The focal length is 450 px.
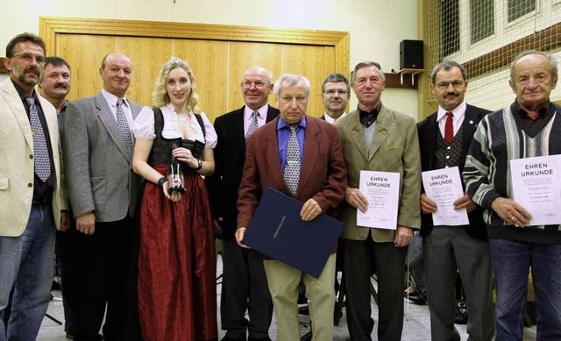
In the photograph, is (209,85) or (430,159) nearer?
(430,159)

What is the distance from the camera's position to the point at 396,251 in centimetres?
236

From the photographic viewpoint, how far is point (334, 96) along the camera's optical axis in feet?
11.1

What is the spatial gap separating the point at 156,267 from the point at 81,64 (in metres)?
4.55

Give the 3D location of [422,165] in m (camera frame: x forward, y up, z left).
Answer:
(2.47, 0.03, -0.78)

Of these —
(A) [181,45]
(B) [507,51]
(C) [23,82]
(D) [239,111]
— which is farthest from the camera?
(A) [181,45]

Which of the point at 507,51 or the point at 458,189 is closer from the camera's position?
the point at 458,189

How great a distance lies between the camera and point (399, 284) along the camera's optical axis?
2342 millimetres

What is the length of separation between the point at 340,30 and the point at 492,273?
4812 mm

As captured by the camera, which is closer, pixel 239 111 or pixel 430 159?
pixel 430 159

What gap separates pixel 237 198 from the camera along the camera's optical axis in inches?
101

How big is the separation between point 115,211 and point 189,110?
0.73m

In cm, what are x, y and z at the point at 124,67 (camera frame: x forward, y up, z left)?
(279, 64, 97)

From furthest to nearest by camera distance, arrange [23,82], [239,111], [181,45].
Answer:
[181,45]
[239,111]
[23,82]

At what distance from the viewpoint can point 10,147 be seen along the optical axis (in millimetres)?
2133

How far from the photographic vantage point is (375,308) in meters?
3.80

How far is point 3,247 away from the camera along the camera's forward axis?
211cm

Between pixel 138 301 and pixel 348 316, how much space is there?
45.5 inches

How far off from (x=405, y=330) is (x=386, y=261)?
115 cm

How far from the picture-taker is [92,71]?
19.8 feet

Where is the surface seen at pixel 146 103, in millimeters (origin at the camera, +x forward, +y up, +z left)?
(6164, 925, 1832)

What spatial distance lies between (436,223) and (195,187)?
1333 mm

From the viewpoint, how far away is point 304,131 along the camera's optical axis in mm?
2359
